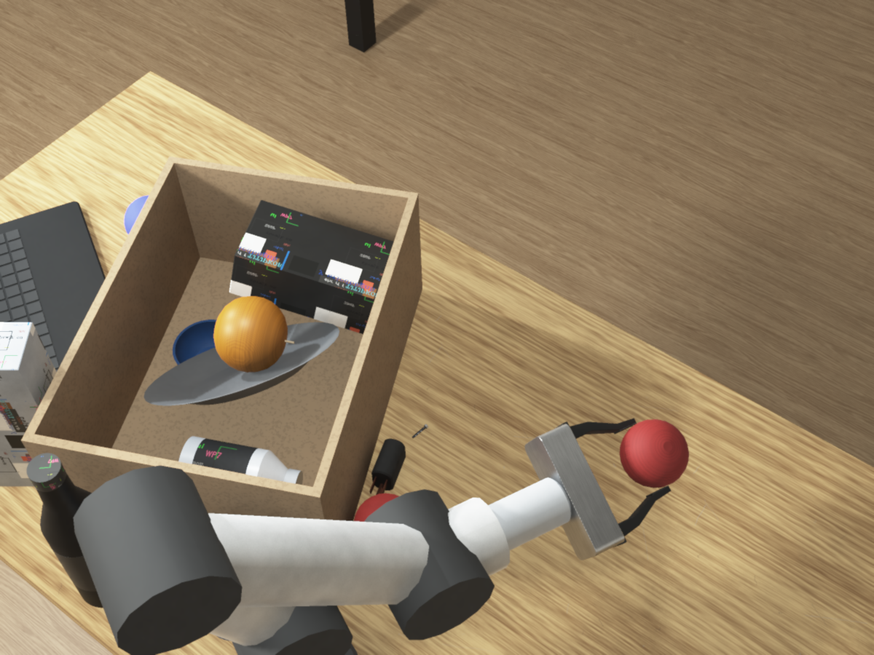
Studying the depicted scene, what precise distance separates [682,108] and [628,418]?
6.059ft

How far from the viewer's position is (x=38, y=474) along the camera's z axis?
100.4 cm

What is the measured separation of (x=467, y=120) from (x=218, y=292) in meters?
1.647

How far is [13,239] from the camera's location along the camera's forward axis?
4.833 feet

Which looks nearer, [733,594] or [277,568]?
[277,568]

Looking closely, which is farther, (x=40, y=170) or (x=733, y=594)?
(x=40, y=170)

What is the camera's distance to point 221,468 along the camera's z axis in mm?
1202

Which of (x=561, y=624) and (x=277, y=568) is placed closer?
(x=277, y=568)

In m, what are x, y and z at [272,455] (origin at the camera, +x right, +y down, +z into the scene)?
(-0.177, 0.138, 1.220)

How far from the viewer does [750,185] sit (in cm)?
279.3

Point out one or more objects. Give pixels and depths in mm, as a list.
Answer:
- plug (388, 466): 1226 mm
- box (310, 266): 1258 mm

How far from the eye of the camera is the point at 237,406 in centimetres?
131.9

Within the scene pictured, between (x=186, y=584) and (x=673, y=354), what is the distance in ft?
6.105

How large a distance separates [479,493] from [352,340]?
25.7 cm

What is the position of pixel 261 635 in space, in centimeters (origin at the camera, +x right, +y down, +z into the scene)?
(-13.9, 24.4, 90.3)

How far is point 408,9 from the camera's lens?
3.245 metres

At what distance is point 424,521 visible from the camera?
100.0cm

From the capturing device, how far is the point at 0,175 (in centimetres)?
286.4
